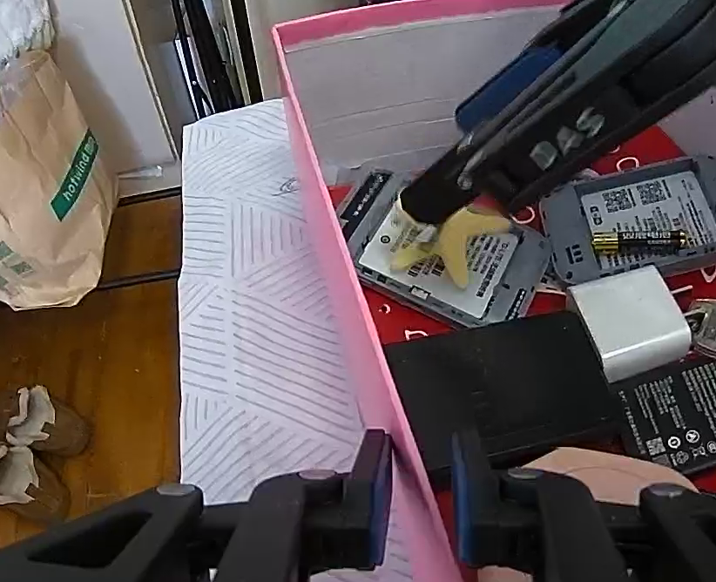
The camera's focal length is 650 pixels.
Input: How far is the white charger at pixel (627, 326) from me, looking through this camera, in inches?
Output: 9.8 in
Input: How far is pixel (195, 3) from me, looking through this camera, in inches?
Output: 44.8 in
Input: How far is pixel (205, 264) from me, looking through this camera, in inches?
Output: 12.8 in
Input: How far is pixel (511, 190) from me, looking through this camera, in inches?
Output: 6.9 in
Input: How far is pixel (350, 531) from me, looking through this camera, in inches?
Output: 3.7 in
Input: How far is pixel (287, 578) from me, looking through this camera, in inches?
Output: 2.8 in
